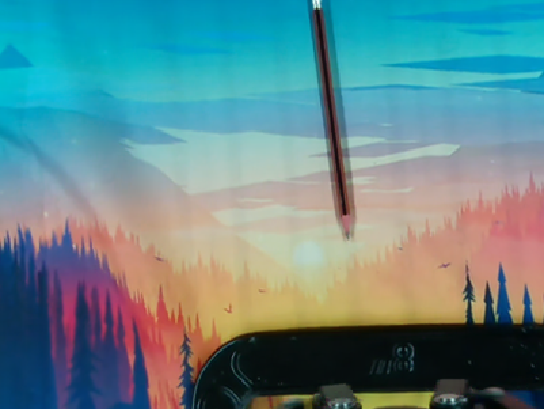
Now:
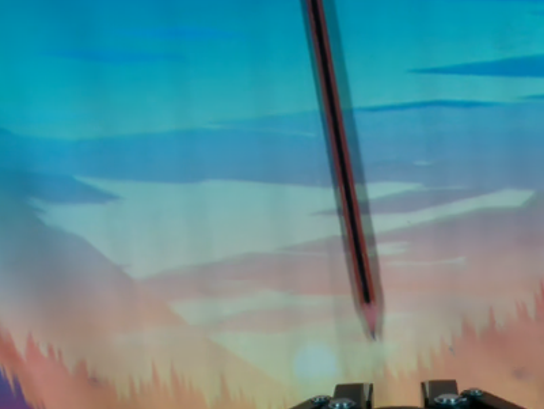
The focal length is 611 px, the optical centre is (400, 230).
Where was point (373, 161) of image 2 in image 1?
[353, 122]
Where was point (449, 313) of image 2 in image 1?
[400, 224]
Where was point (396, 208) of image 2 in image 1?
[367, 154]
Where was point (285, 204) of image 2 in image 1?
[293, 148]
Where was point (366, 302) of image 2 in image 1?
[344, 215]
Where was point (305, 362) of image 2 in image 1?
[302, 254]
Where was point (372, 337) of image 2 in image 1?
[347, 239]
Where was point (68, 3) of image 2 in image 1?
[158, 12]
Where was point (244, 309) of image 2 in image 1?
[262, 217]
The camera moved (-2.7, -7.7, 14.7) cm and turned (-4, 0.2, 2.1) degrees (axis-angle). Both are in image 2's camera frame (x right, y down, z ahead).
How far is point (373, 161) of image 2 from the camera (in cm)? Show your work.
Match in image 1: (353, 122)
Lens distortion: small
Corrected for the turn = (353, 122) rotated by (4, -0.2, -2.1) degrees = (345, 79)
Disparity in y = 79 - 161 = -82 px
Pixels from centre = 79 - 230 = -151 px
Depth = (focal length * move down - pixels from centre * move ahead) / disparity = (611 * (-7.7) - (-151) * 14.7) / (-82) = (-4704.7 - (-2219.7)) / (-82) = -2485 / (-82) = 30.3 cm
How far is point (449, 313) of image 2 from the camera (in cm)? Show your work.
Match in image 1: (400, 224)
Lens distortion: small
Corrected for the turn = (400, 224) rotated by (4, -0.2, -2.1) degrees = (397, 181)
Disparity in y = 181 - 313 = -132 px
Pixels from centre = 181 - 230 = -49 px
Depth = (focal length * move down - pixels from centre * move ahead) / disparity = (611 * (-7.7) - (-49) * 14.7) / (-132) = (-4704.7 - (-720.3)) / (-132) = -3984.4 / (-132) = 30.2 cm
